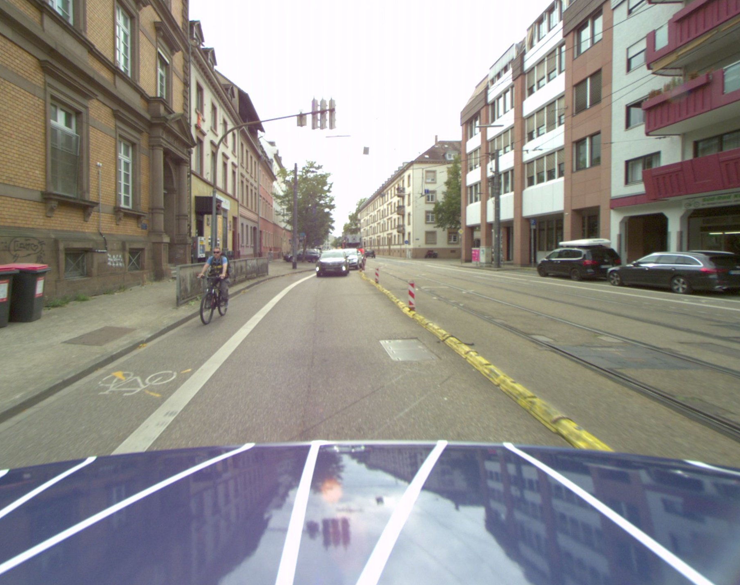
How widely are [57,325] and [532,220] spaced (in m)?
28.0

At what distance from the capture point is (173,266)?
15154mm

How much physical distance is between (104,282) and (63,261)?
4.94 ft

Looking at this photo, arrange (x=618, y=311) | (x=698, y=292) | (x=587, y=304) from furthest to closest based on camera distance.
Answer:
(x=698, y=292), (x=587, y=304), (x=618, y=311)

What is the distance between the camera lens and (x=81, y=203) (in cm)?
865

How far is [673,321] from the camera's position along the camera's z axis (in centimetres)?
933

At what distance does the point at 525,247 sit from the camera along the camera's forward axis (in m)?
30.0

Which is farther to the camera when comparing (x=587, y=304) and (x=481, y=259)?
(x=481, y=259)

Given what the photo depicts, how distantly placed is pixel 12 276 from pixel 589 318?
39.0 ft

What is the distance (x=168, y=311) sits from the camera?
28.8 feet

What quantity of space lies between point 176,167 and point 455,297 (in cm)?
1260

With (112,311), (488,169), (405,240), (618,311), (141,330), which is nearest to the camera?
(141,330)

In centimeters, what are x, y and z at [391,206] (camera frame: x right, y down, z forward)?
(383, -1802, 7749)

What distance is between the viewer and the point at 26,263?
22.4ft

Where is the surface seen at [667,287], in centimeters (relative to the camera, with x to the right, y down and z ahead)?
(1041, -30, 1513)

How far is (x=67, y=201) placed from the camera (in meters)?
8.34

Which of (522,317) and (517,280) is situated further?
(517,280)

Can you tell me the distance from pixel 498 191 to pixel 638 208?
11118 mm

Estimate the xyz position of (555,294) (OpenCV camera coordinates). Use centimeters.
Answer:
(633, -3, 1433)

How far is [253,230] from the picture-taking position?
34412 millimetres

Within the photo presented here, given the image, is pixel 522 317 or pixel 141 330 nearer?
pixel 141 330

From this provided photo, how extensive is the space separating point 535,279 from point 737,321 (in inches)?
473

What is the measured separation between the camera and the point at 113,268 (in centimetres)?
1007
